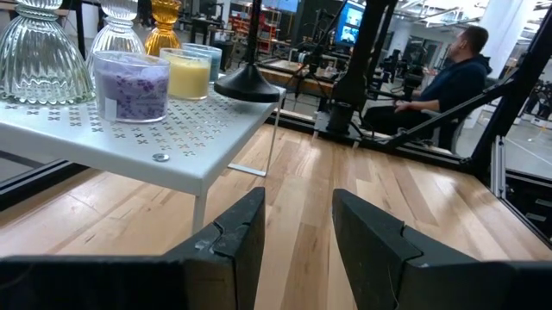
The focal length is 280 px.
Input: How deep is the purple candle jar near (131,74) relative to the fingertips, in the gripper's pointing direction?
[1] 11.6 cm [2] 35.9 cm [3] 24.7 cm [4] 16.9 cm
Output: 1
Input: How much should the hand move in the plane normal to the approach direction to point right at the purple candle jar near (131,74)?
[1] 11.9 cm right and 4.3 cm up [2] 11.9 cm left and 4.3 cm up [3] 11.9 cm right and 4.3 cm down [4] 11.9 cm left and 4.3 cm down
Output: 2
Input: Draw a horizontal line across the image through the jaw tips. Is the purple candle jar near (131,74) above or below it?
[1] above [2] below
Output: 1
